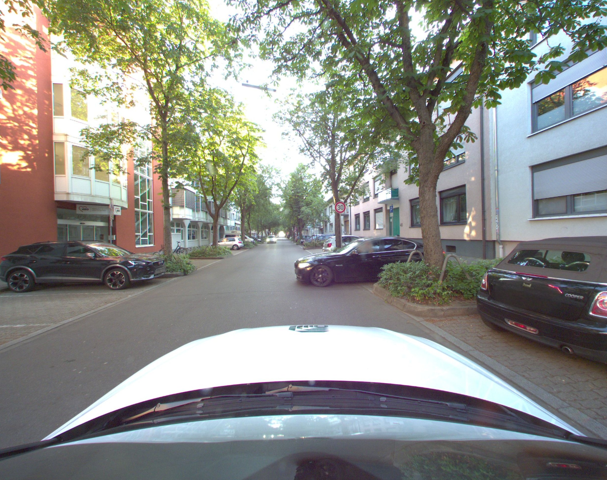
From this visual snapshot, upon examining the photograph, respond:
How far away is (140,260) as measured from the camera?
802 cm

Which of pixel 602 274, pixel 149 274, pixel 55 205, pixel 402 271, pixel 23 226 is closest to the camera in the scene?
pixel 602 274

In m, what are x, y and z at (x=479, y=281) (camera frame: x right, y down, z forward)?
(2.81, 0.64, 3.83)

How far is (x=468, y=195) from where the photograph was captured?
1149 centimetres

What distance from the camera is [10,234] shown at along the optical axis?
9.98 metres

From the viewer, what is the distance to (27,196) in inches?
417

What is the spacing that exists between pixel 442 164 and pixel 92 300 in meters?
8.99

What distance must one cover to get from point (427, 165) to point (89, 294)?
970 centimetres

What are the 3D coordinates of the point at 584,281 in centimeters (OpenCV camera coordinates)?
(299, 43, 256)

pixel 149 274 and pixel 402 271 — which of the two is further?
pixel 149 274

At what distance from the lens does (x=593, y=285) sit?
2.49m

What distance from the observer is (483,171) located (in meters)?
10.5

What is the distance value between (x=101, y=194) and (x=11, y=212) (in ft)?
11.9

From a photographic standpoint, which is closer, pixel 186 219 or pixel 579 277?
pixel 579 277

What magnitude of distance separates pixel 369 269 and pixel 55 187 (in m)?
15.2

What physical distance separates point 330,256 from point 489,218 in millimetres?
7988

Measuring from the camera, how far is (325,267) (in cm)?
724

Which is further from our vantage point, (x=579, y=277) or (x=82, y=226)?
(x=82, y=226)

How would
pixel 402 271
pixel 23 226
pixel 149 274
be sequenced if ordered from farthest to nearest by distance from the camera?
pixel 23 226 → pixel 149 274 → pixel 402 271

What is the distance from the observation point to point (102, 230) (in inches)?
636

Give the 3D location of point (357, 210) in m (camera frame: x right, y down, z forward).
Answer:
(6.47, -3.54, 28.63)

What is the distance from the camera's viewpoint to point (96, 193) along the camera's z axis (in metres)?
12.9

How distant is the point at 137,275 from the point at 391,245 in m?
8.15
